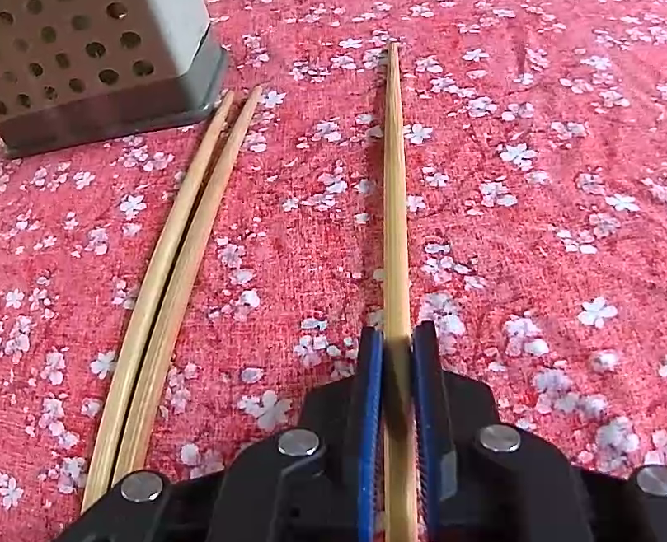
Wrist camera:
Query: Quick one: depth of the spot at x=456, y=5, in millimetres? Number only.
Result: 233
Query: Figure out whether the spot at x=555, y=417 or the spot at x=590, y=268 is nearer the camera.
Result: spot at x=555, y=417
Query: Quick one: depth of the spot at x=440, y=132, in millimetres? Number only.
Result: 179
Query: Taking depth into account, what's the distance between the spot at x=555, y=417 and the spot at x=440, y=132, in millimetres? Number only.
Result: 111
